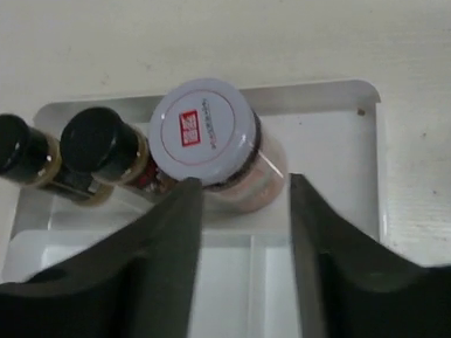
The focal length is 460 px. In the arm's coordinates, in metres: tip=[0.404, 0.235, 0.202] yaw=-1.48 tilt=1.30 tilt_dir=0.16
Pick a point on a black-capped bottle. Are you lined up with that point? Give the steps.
Black-capped bottle: pixel (13, 151)
Going straight down, the gripper lands at: (325, 261)
Offset right in the image ≈ -0.166 m
Offset up in the image ≈ 0.057 m
Image right, in the arm's axes = (cos(yaw), sin(yaw)) = (cos(-1.48), sin(-1.48)) = (0.091, -0.996)
Image up, in the arm's axes = (-sin(yaw), cos(yaw)) = (0.996, 0.091)
Move = offset right · image right + offset up · image up = -0.166 · (0.091, -0.996) + 0.057 · (0.996, 0.091) = (0.042, 0.171) m
Goal = tip + move = (0.404, 0.235) + (0.042, 0.171) = (0.446, 0.406) m
Length of the move = √(0.042² + 0.171²) = 0.176 m
Lined up (within 0.02 m)? 0.176 ≥ 0.02, so no
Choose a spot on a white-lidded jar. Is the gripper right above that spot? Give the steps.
White-lidded jar: pixel (207, 137)
Going straight down, the gripper lands at: (325, 261)
Offset right in the image ≈ -0.047 m
Offset up in the image ≈ 0.056 m
Image right, in the arm's axes = (cos(yaw), sin(yaw)) = (cos(-1.48), sin(-1.48)) = (0.091, -0.996)
Image up, in the arm's axes = (-sin(yaw), cos(yaw)) = (0.996, 0.091)
Move = offset right · image right + offset up · image up = -0.047 · (0.091, -0.996) + 0.056 · (0.996, 0.091) = (0.051, 0.052) m
Goal = tip + move = (0.404, 0.235) + (0.051, 0.052) = (0.455, 0.287) m
Length of the move = √(0.051² + 0.052²) = 0.073 m
Lined up (within 0.02 m)? 0.073 ≥ 0.02, so no
